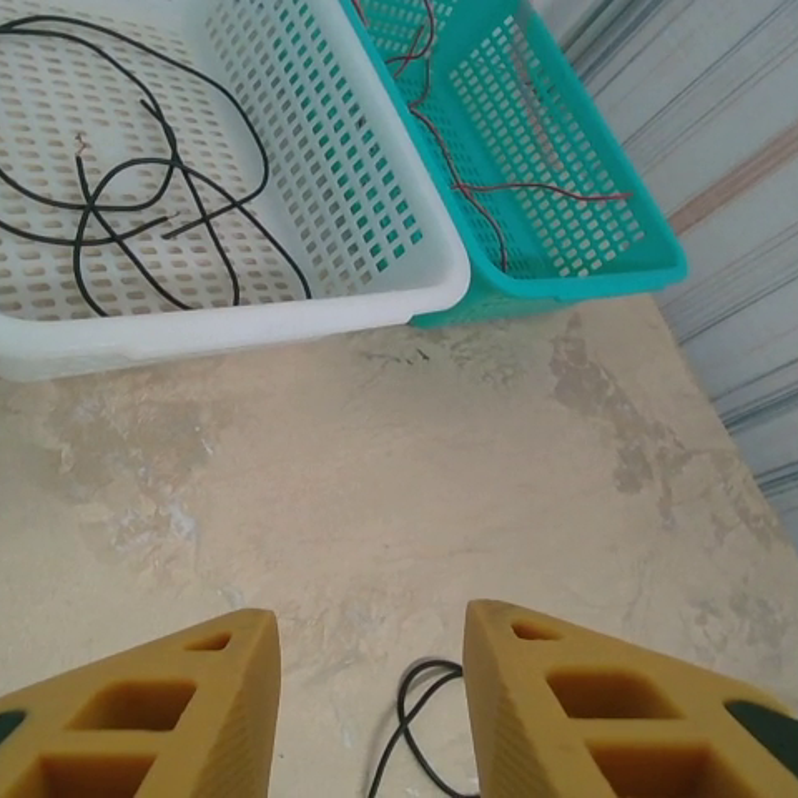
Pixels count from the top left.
<question>Are the gripper and the white basket located at <379, 256> aligned to within 0.012 metres?</question>
<answer>no</answer>
<question>Along the gripper's forward direction, how far do the fingertips have left to the white basket located at <379, 256> (m)? Just the number.</question>
<answer>0.314</answer>
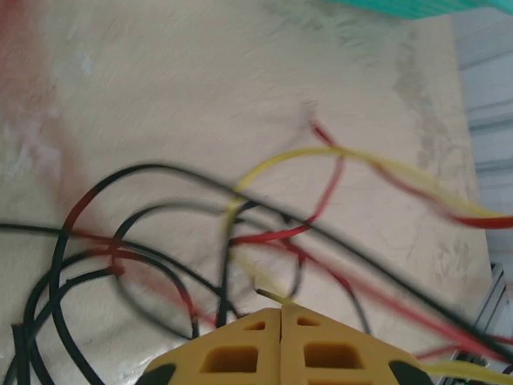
<question>Along the gripper's forward direction, how far do the fingertips have left to the teal basket located at <404, 3> (m)? Just the number.</question>
<answer>0.264</answer>
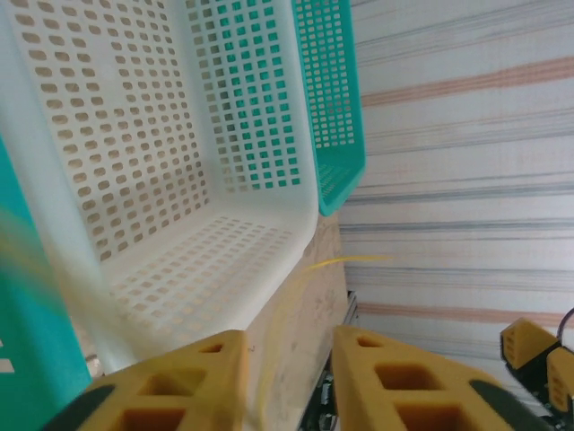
<question>Along the gripper's forward direction, how far do the fingertips have left to the white basket located at <154, 123> (m)? Just the number.</question>
<answer>0.226</answer>
